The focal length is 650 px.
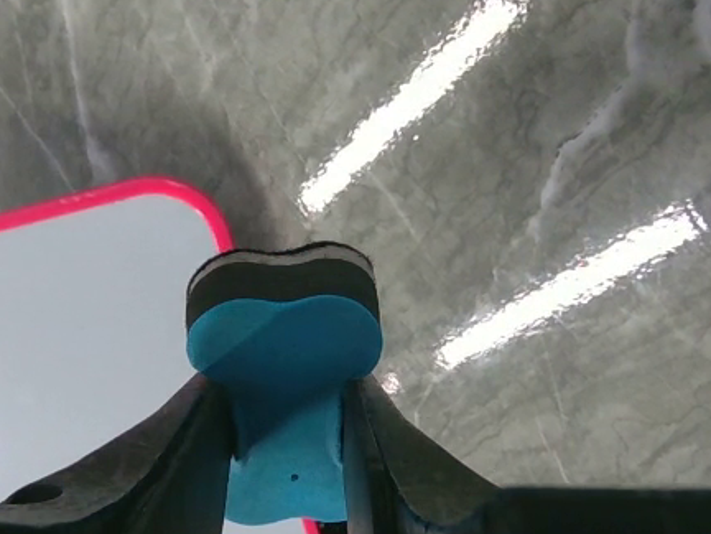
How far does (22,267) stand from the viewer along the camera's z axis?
21.1cm

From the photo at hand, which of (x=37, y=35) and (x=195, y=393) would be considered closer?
(x=195, y=393)

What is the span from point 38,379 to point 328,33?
15.8 cm

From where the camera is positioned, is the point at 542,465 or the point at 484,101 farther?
the point at 542,465

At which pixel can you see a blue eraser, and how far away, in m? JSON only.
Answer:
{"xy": [280, 323], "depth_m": 0.124}

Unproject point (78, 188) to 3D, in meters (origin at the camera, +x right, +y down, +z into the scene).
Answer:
(-0.122, -0.035, 0.279)

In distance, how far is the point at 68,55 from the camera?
0.797 ft

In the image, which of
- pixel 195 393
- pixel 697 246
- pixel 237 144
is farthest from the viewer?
pixel 237 144

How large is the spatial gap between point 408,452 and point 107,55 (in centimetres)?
20.2

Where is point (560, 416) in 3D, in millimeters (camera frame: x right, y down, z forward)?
(68, 50, 219)

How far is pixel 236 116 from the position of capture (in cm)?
22.1

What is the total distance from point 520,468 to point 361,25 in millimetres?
163

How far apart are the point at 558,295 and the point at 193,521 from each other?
0.139m

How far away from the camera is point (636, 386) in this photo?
20.1cm

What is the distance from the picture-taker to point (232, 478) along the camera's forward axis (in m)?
0.142

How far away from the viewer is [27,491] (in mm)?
73

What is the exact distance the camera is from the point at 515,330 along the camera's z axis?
0.211m

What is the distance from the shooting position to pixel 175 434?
3.77 inches
